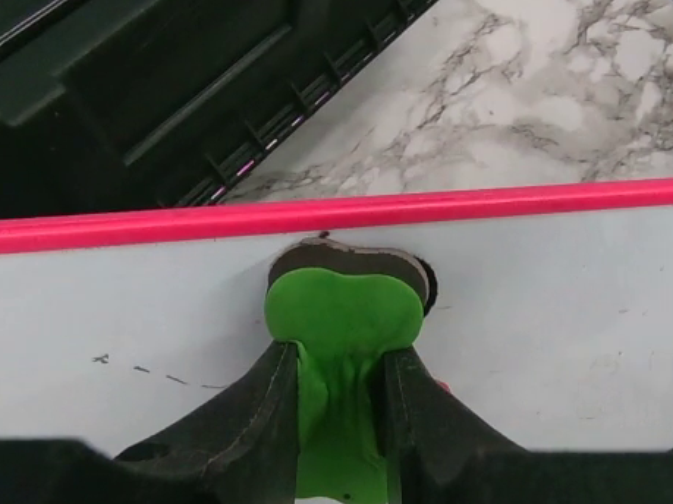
The actual distance between the green eraser at (340, 331) and the spot at pixel (242, 119) is close to 16 cm.
A straight line from the spot at pixel (186, 73) to the spot at pixel (462, 238) would be 13 cm long.
The photo places the green eraser at (340, 331) at a depth of 13 cm.
